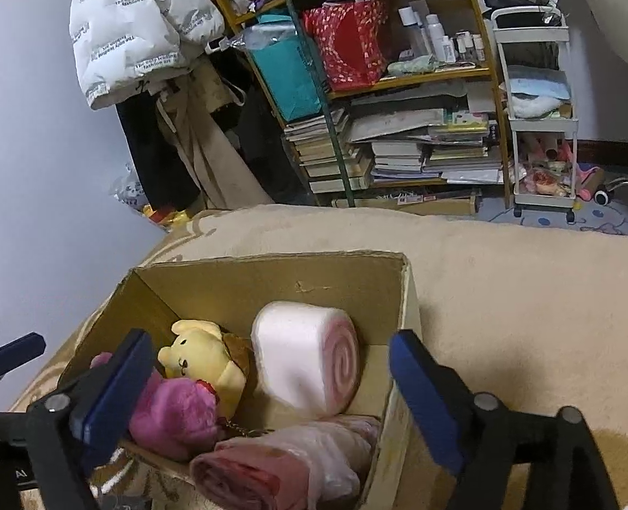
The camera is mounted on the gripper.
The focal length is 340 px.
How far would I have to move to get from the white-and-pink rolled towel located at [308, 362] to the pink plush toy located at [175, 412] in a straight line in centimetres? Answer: about 9.2cm
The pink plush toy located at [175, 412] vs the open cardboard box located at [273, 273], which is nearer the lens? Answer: the pink plush toy
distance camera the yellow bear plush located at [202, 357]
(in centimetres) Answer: about 25.9cm
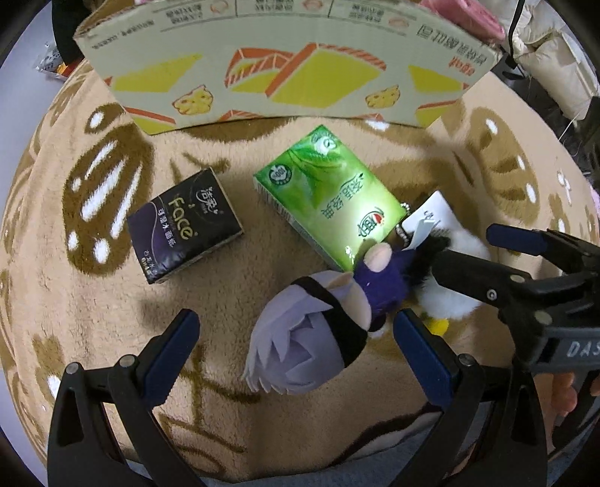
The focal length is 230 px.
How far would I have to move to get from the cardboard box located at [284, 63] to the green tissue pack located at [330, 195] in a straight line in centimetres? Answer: about 7.9cm
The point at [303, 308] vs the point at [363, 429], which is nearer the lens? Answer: the point at [303, 308]
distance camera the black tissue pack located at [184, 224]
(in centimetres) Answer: about 11.6cm
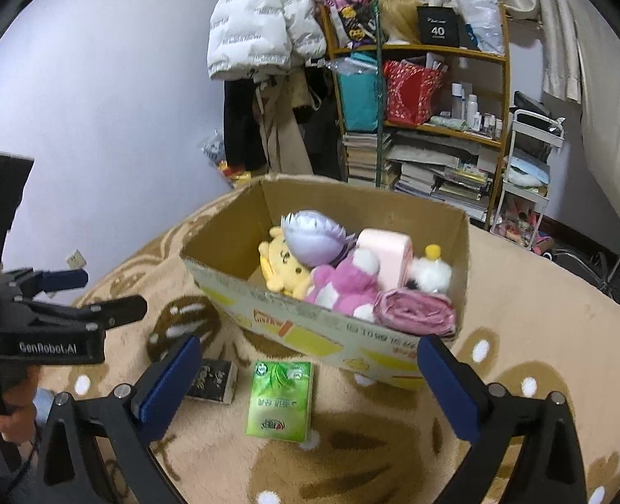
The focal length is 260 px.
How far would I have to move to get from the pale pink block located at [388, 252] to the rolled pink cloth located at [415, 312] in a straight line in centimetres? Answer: about 11.3cm
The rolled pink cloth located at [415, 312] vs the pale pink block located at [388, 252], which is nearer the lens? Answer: the rolled pink cloth
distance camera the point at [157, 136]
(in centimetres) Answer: about 95.7cm
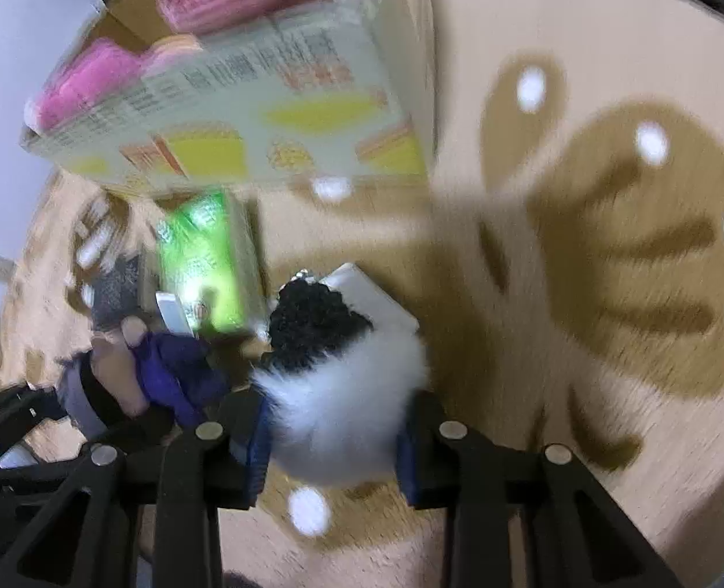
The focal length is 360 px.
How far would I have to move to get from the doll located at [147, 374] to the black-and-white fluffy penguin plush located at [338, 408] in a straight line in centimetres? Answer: about 9.3cm
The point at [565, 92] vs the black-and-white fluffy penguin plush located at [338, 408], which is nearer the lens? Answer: the black-and-white fluffy penguin plush located at [338, 408]
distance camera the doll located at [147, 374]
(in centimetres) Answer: about 13.5cm
